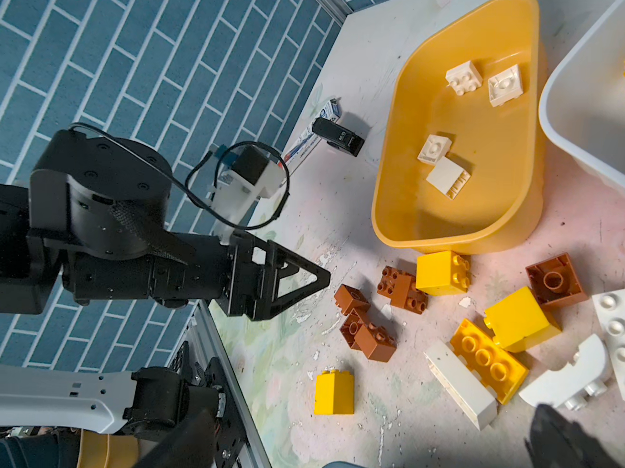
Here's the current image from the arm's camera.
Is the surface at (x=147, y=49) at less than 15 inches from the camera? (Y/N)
N
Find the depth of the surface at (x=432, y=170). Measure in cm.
36 centimetres
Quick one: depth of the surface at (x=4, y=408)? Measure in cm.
40 centimetres
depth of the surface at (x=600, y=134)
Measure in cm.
23 centimetres
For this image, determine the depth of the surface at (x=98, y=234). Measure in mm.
230 millimetres
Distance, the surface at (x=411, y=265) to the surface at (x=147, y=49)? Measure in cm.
62 centimetres
